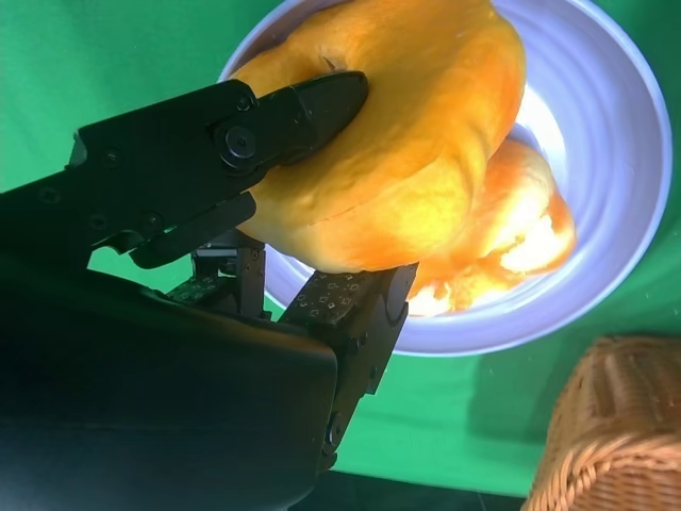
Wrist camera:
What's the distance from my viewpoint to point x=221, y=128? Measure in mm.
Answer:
~74 mm
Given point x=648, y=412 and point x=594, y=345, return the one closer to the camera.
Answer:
point x=648, y=412
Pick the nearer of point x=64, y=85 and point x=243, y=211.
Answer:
point x=243, y=211
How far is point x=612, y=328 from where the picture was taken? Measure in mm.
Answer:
~234 mm
